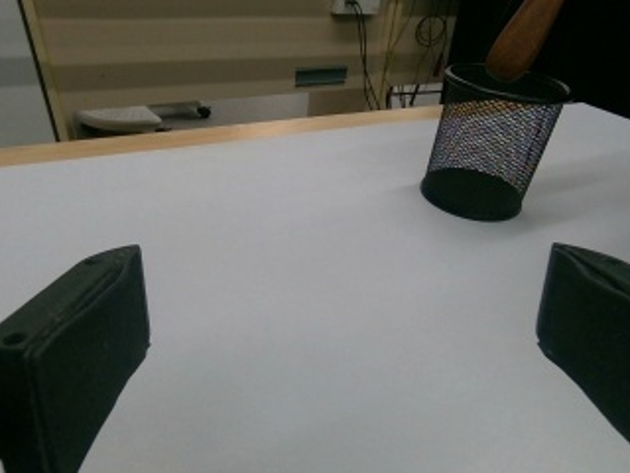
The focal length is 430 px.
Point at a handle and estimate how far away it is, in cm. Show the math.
Location: (516, 46)
Edge pixels: (505, 27), (540, 45)
Apparent size = sqrt((540 - 505)^2 + (45 - 27)^2) = 39 px
Physical size ≈ 2.9 cm
Depth = focal length * physical size / apparent size = 430 * 2.9 / 39 = 32.0 cm
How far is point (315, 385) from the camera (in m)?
0.197
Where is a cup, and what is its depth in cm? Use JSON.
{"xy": [499, 115], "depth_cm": 28.8}
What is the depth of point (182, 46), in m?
1.312
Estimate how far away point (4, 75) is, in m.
1.122
